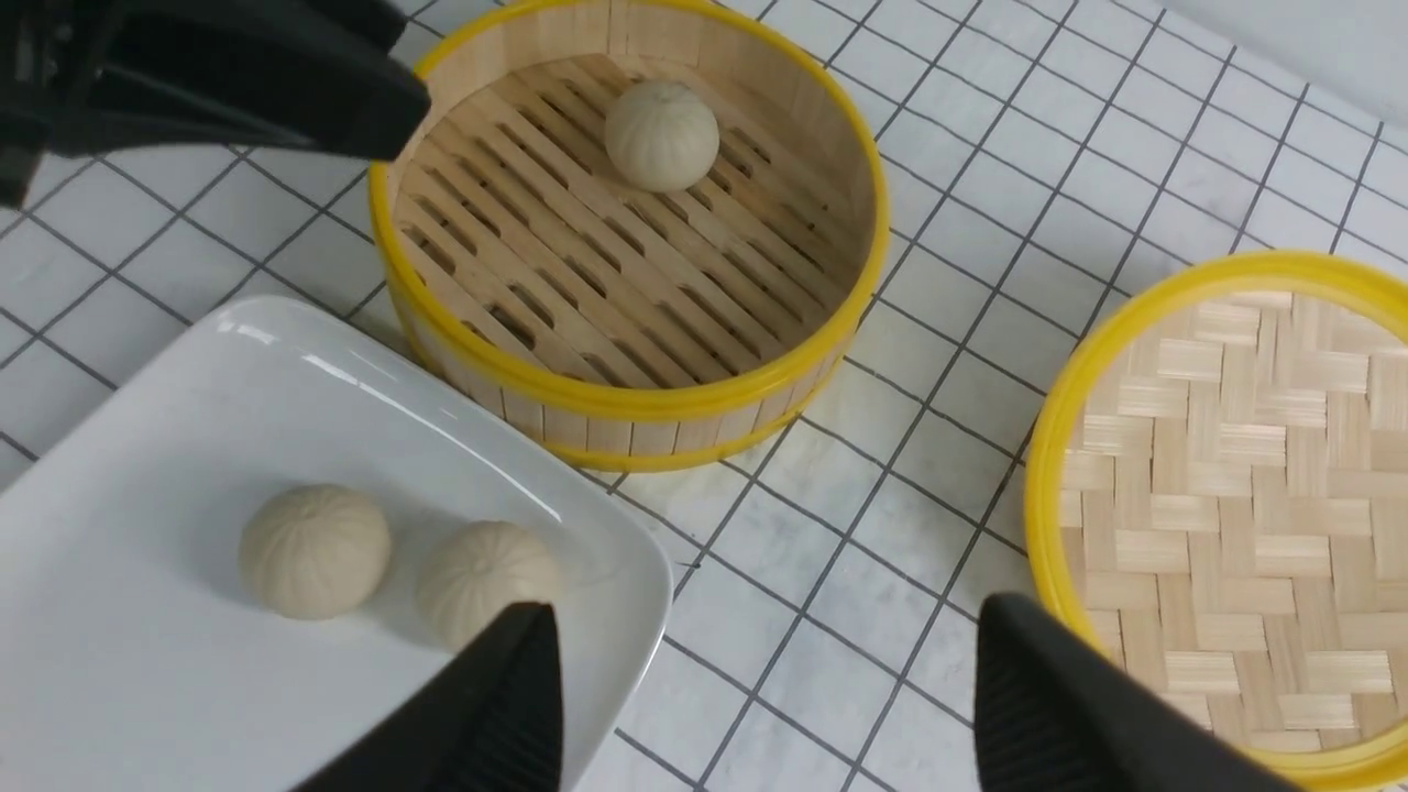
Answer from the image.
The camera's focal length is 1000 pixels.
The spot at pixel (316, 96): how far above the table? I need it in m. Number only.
0.225
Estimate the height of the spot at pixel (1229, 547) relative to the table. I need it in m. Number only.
0.022
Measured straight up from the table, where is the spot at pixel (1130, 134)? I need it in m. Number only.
0.000
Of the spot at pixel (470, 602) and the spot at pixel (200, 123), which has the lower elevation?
spot at pixel (470, 602)
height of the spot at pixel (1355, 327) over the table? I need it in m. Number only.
0.066
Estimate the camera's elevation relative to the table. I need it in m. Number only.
0.402
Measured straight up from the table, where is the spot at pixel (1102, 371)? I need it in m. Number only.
0.055
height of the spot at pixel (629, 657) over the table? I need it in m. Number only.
0.017
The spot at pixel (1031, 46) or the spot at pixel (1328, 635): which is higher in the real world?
spot at pixel (1328, 635)
